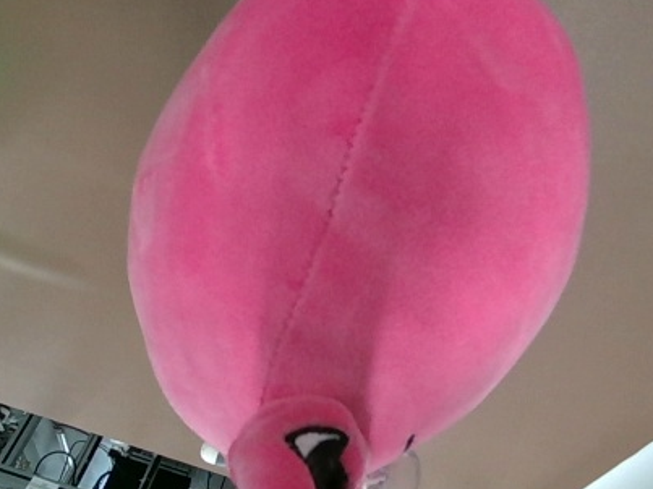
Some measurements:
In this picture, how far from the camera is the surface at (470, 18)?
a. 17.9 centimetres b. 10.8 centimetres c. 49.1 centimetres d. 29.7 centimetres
a
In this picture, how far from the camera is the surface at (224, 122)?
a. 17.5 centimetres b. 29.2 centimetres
a
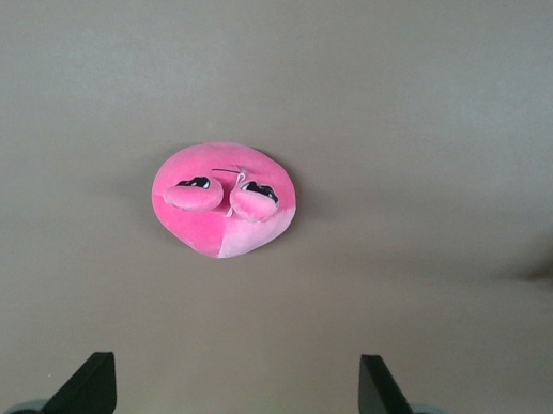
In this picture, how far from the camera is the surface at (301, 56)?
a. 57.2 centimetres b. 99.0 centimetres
a
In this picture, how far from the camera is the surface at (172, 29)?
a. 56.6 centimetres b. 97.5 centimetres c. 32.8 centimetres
a
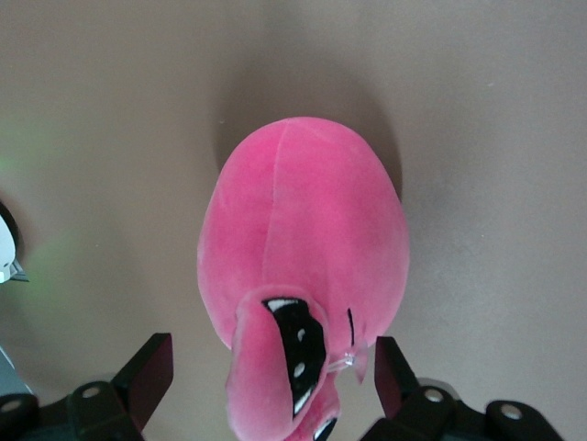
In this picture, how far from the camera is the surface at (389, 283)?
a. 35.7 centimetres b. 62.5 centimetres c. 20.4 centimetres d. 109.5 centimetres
c
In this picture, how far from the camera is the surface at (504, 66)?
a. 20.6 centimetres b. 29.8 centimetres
a
